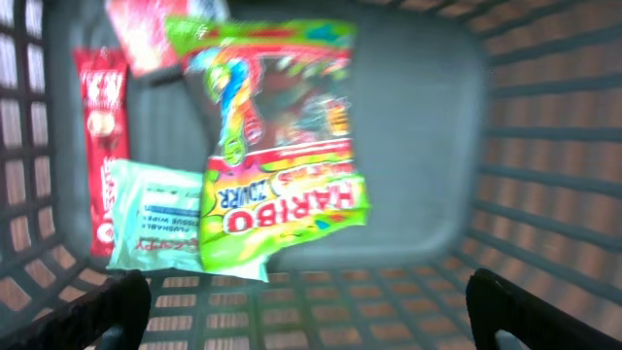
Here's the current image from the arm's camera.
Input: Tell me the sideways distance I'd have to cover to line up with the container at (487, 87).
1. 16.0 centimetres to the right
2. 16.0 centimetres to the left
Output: 1.
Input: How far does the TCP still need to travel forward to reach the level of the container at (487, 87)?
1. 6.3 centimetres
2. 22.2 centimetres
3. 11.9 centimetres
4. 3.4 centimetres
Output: 2.
